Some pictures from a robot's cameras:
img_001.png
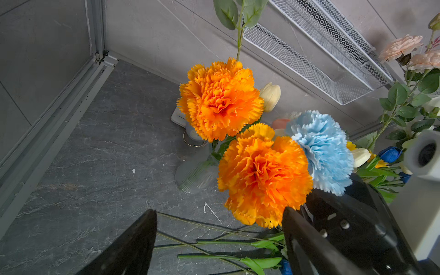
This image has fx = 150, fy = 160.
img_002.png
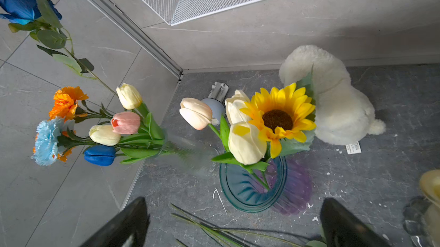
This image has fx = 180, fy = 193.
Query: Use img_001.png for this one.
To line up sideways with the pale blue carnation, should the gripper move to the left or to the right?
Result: right
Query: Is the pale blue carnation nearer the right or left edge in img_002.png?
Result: left
